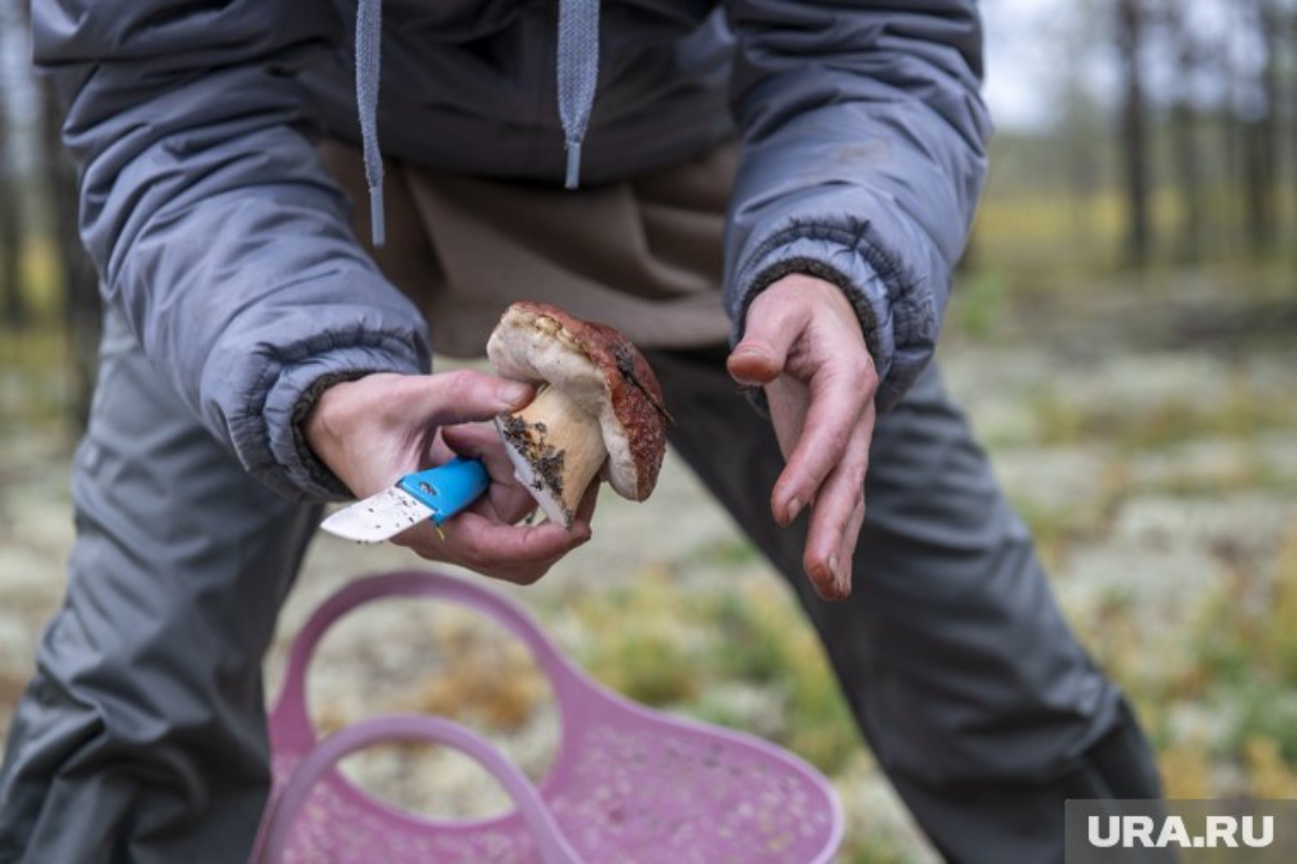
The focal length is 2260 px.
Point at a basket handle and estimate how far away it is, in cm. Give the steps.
Pixel: (425, 588)
Edges: (289, 653), (535, 625)
Apparent span = √((535 - 289)² + (653 - 625)²) = 248 px
True span ≈ 17.5 cm
Depth = focal length · true span / apparent span = 2260 · 17.5 / 248 = 159.5 cm
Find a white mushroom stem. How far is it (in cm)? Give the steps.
Pixel: (553, 451)
Edges: (540, 388), (570, 526)
Apparent span = √((570 - 540)² + (526 - 388)²) = 141 px
True span ≈ 6.9 cm
Depth = focal length · true span / apparent span = 2260 · 6.9 / 141 = 110.6 cm
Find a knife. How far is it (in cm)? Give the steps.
Pixel: (412, 502)
Edges: (328, 531), (485, 473)
Apparent span = √((485 - 328)² + (531 - 473)²) = 167 px
True span ≈ 7.9 cm
Depth = focal length · true span / apparent span = 2260 · 7.9 / 167 = 106.9 cm
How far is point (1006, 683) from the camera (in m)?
1.547
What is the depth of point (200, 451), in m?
1.391
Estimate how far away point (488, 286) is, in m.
1.506
